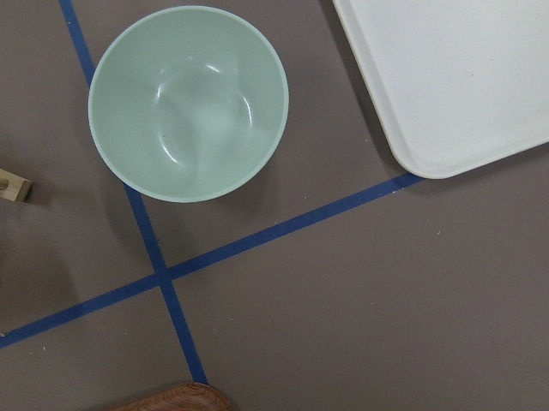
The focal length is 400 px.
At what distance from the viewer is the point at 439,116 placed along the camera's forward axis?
306 mm

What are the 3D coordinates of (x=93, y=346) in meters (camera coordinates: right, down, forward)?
(-0.141, 0.108, 0.309)

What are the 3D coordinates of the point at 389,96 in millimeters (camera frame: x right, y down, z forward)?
(89, -86, 309)

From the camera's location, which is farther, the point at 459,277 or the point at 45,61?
the point at 45,61

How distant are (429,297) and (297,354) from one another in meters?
0.108

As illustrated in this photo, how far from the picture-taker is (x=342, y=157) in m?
0.309

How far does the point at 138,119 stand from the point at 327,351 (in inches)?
8.82

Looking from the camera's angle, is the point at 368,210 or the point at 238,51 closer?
the point at 238,51

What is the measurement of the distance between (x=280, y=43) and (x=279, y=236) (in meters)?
0.155

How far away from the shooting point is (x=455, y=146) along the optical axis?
0.303m

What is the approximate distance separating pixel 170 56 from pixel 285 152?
111 mm

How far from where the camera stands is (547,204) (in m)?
0.298

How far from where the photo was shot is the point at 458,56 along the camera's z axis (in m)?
0.309

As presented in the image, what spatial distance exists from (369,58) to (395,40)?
0.026 meters

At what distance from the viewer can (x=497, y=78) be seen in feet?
1.004

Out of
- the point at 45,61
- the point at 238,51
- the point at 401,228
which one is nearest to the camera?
the point at 238,51

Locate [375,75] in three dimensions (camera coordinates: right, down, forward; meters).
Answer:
(0.078, -0.102, 0.308)

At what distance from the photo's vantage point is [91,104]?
0.265 meters

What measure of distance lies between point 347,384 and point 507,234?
0.538ft

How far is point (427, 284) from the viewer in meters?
0.299

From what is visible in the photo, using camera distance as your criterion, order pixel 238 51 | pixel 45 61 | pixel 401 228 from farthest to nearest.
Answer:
1. pixel 45 61
2. pixel 401 228
3. pixel 238 51

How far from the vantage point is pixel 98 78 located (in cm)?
26.8
